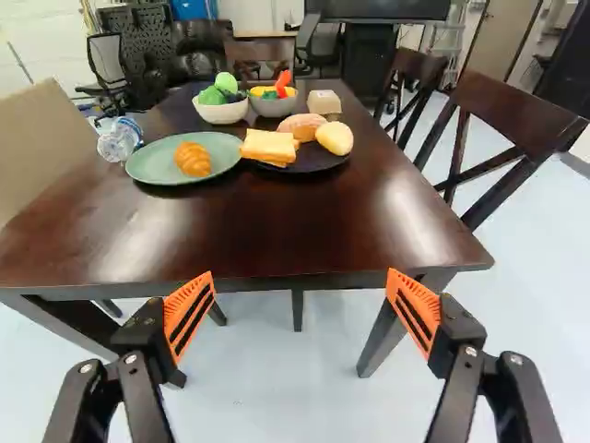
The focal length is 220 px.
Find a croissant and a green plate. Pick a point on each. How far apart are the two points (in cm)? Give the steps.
Croissant: at (191, 157), depth ~ 45.2 cm
Green plate: at (150, 165), depth ~ 48.9 cm
Difference in the image plane ~ 11.1 cm
Depth difference = 48.9 - 45.2 = 3.7 cm
Total distance = sqrt(difference in the image plane**2 + depth difference**2) = sqrt(11.1**2 + 3.7**2) = 11.7 cm
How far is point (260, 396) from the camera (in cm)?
75.9
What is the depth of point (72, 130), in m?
0.742
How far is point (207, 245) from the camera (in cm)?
32.7
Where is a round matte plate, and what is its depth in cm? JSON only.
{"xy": [314, 159], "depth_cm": 50.8}
